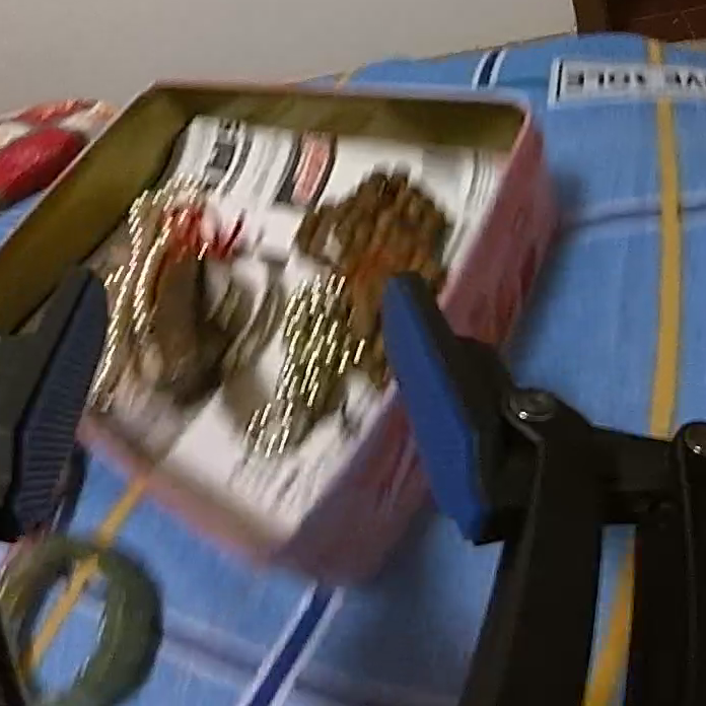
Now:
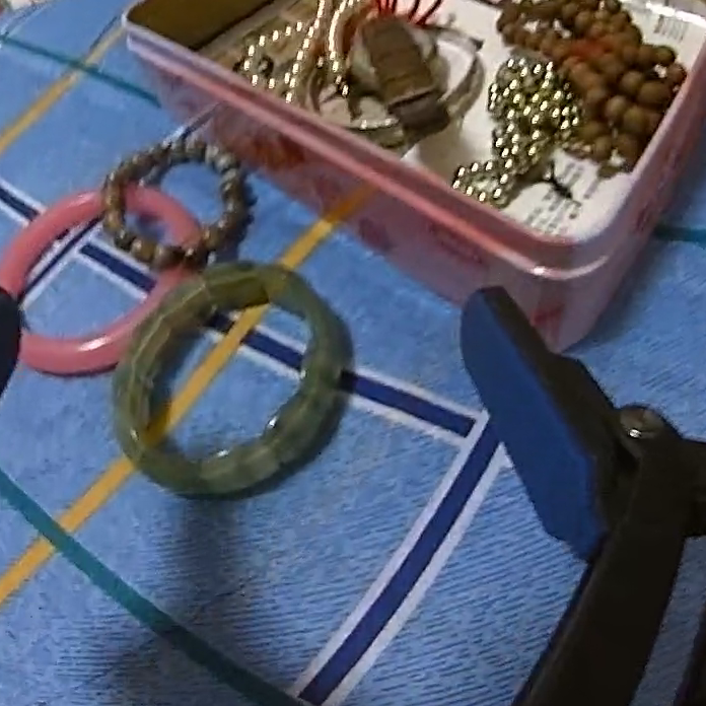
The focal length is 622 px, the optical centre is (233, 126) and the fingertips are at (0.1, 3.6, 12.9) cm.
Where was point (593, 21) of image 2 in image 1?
[371, 236]
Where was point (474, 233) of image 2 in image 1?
[228, 528]
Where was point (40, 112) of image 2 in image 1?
out of view
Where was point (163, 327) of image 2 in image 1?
[18, 583]
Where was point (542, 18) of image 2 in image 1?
[334, 228]
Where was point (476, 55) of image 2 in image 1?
[273, 280]
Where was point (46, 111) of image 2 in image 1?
out of view
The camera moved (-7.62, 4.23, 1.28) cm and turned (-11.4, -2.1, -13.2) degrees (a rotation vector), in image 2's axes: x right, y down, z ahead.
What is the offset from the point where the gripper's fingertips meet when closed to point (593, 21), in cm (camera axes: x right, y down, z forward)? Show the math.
In image 1: (371, 236)
Lens distortion: too large to triangulate
Estimated depth ≈ 18.7 cm
Right of the camera ≈ 12.5 cm
Down from the camera ≈ -3.6 cm
From the fingertips = (right, down, depth) − fingertips = (12.5, -3.6, 18.7) − (0.1, 3.6, 12.9) = (12.4, -7.2, 5.8) cm
Would closing now pinch that exact spot? no
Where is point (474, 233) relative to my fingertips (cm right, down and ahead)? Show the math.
In image 1: (228, 528)
Lens distortion: too large to triangulate
Estimated depth ≈ 13.3 cm
Right of the camera ≈ 5.5 cm
Down from the camera ≈ 2.5 cm
From the fingertips = (right, down, depth) − fingertips = (5.5, 2.5, 13.3) − (0.1, 3.6, 12.9) = (5.4, -1.1, 0.4) cm
Would closing now pinch that exact spot? no
